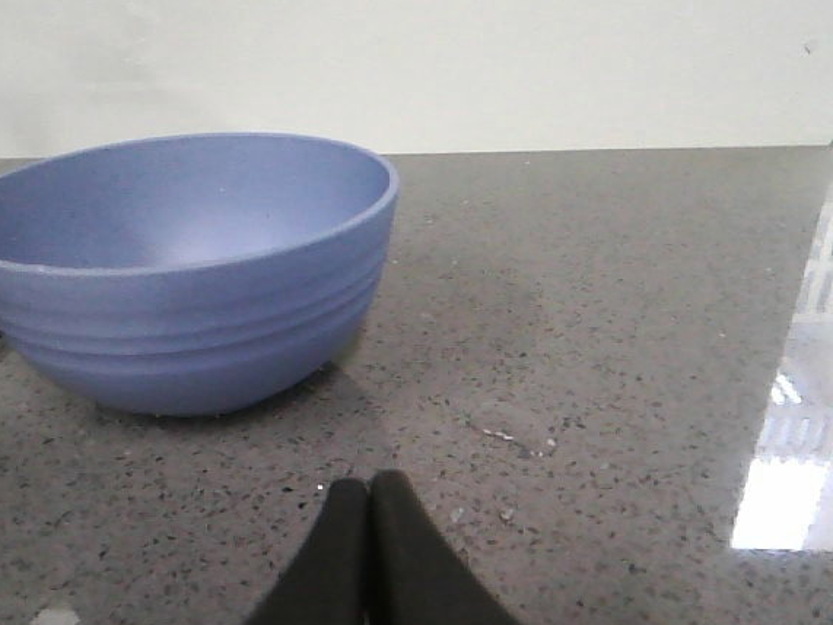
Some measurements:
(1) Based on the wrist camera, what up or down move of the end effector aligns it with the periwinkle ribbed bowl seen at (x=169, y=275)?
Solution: Up: 0.021 m
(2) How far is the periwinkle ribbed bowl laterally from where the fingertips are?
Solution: Left: 0.051 m
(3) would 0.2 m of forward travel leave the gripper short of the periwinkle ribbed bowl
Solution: No
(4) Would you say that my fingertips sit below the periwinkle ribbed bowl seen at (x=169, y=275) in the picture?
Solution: Yes
